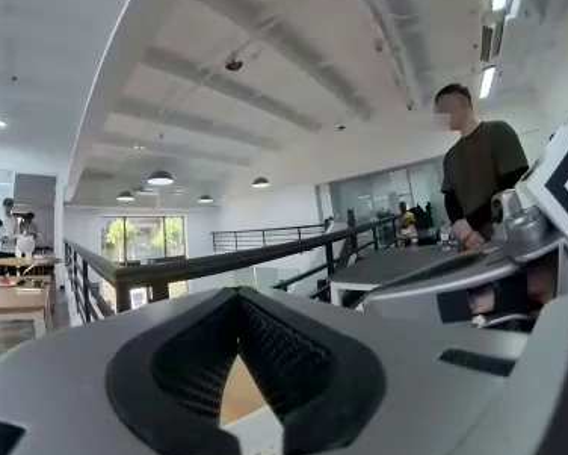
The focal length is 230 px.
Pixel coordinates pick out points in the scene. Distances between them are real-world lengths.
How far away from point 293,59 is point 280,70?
2.005ft

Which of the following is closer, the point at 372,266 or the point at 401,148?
the point at 372,266

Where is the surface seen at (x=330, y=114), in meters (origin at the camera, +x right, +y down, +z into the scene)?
(1.224, -2.723, 5.203)

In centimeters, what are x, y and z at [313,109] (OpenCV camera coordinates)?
(76.6, -266.9, 484.7)

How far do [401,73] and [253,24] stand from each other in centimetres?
269.3

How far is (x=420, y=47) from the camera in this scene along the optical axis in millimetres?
2652

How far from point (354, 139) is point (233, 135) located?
120.24 inches

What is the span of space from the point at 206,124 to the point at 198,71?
1.664m

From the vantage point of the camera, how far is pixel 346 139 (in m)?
5.598

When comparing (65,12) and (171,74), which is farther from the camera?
(171,74)

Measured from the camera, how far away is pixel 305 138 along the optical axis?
237.88 inches

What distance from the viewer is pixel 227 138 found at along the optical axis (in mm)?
4948

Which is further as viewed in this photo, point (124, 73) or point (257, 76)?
point (257, 76)

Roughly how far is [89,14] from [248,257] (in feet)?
10.146

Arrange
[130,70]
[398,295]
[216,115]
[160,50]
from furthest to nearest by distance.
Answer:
[216,115]
[160,50]
[130,70]
[398,295]

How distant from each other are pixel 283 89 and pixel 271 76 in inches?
21.47

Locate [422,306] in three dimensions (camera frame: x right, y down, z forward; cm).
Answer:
(8.1, 4.8, 13.0)

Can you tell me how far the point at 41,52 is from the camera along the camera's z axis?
4.368ft

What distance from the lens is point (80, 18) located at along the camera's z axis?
3.983ft

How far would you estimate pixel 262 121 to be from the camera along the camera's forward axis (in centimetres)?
492.8

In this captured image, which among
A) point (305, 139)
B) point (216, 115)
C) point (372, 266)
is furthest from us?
point (305, 139)

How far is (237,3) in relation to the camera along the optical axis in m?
1.759

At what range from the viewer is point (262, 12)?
6.438 ft
